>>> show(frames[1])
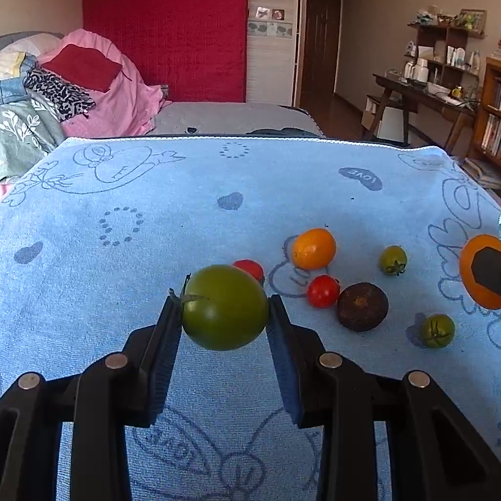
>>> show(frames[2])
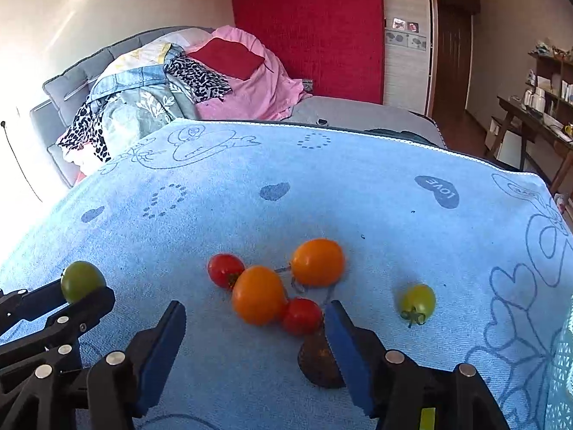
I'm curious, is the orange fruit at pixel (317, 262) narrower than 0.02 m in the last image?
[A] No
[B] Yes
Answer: A
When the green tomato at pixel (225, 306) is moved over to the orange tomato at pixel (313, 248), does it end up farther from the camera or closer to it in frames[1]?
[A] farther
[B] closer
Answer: A
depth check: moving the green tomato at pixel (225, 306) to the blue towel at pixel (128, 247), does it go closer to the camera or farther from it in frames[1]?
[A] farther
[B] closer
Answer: A
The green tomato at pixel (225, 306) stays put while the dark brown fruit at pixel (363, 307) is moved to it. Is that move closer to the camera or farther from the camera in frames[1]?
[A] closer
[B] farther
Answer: A
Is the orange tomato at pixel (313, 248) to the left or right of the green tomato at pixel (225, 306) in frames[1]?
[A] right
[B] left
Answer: A
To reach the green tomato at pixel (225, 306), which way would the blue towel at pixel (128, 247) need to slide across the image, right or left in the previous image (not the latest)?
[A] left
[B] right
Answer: B
